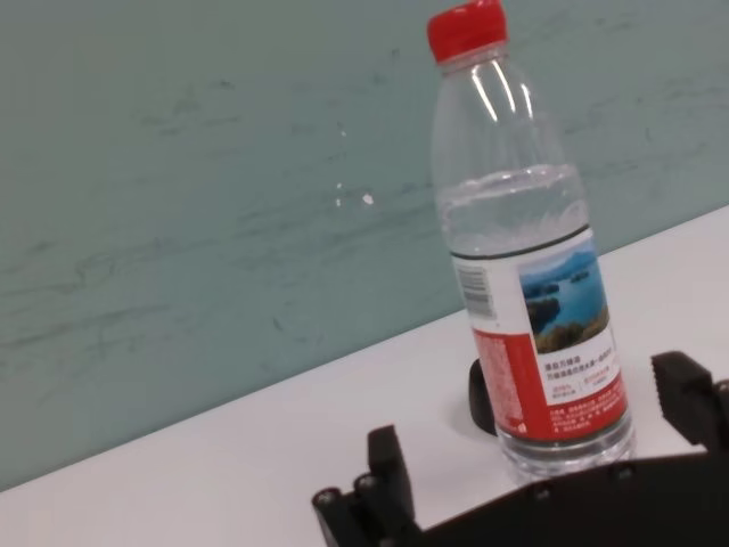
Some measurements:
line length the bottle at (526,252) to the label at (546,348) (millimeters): 43
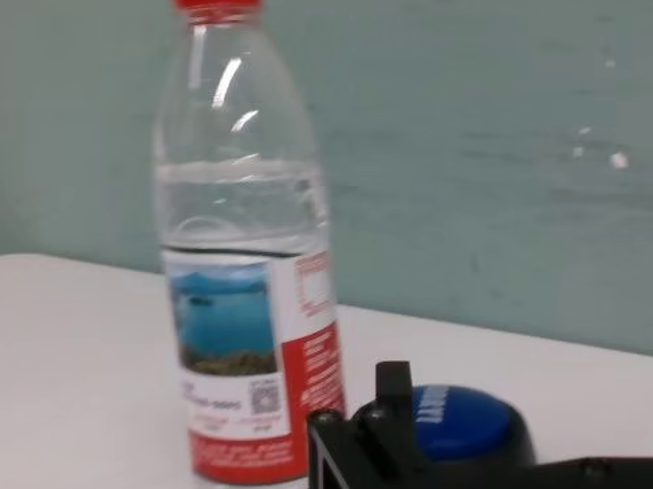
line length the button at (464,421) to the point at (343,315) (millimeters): 305
